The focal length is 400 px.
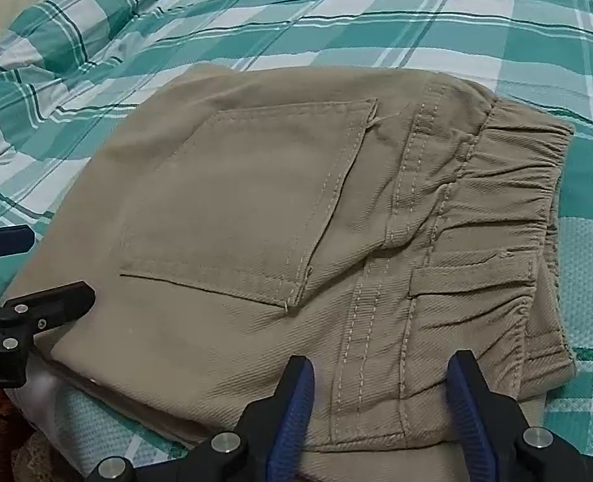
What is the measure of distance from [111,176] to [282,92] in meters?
0.12

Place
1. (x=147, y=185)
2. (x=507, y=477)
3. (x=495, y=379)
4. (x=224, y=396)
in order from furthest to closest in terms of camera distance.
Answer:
(x=147, y=185) > (x=224, y=396) > (x=495, y=379) > (x=507, y=477)

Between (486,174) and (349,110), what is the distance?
0.08 metres

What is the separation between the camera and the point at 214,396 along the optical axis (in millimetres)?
128

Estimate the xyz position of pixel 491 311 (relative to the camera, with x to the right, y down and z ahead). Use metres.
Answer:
(0.064, 0.023, 0.119)

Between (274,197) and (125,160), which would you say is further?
(125,160)

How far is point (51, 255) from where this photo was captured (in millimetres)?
205

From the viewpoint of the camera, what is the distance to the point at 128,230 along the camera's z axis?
0.653 feet

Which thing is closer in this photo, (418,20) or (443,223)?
(443,223)

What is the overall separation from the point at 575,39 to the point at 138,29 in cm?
75.7

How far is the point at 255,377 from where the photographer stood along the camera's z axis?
0.13m

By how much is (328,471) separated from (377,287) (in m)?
0.07

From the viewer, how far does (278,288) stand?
0.15m

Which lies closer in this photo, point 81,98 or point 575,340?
point 575,340

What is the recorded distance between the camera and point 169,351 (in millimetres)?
148

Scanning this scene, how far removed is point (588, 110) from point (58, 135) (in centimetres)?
58.0

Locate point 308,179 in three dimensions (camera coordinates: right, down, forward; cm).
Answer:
(0.5, -2.8, 18.2)

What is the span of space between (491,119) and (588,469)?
156 millimetres

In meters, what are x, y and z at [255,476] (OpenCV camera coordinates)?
(-0.011, 0.047, 0.070)

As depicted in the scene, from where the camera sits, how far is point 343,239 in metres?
0.16

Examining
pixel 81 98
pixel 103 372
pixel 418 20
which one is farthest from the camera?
pixel 81 98

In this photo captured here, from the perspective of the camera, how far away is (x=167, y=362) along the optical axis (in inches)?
5.68

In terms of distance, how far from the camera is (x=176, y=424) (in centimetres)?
13.7
